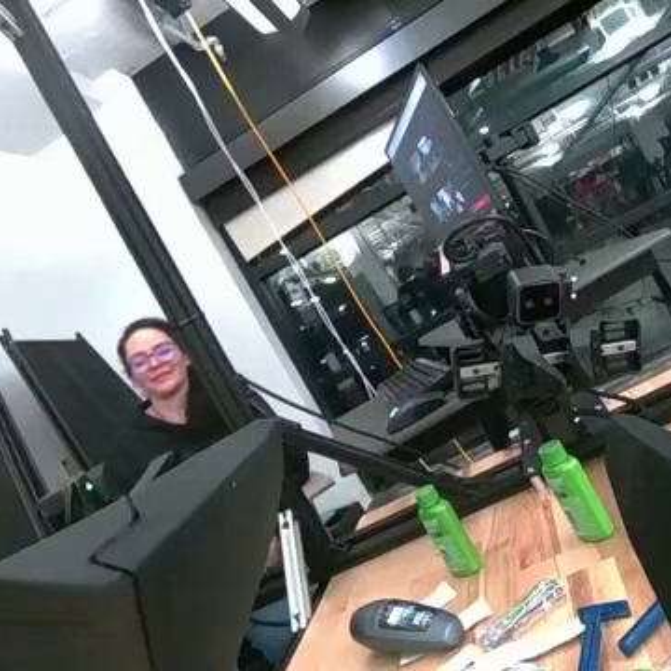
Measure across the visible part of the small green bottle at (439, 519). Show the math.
Physical span ~ 10.0 cm
Opposite edges: (421, 487), (471, 573)
Span in pixels = sqrt((471 - 421)**2 + (573 - 487)**2) = 99 px
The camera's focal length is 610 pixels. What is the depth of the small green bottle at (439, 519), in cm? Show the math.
Depth = focal length * physical span / span in pixels = 610 * 10.0 / 99 = 61.6 cm
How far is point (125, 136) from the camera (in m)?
3.566
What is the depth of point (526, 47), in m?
3.552
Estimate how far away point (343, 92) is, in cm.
350.6
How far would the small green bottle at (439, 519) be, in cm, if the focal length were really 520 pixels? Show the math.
Depth = focal length * physical span / span in pixels = 520 * 10.0 / 99 = 52.5 cm
